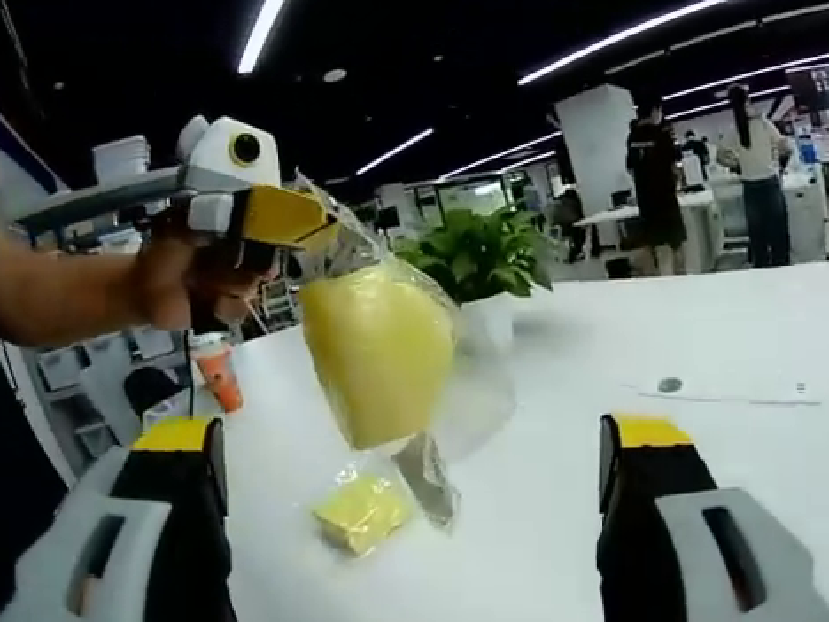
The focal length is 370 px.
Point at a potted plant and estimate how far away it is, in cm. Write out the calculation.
Location: (486, 259)
Edges: (445, 218), (529, 294)
Apparent size = sqrt((529 - 445)^2 + (294 - 218)^2) = 113 px
Actual size ≈ 23.5 cm
Depth = focal length * actual size / apparent size = 370 * 23.5 / 113 = 76.9 cm
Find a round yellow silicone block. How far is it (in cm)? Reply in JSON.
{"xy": [379, 335], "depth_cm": 12.3}
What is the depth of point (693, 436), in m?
0.307
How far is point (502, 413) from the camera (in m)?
0.535
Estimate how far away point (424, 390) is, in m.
0.123
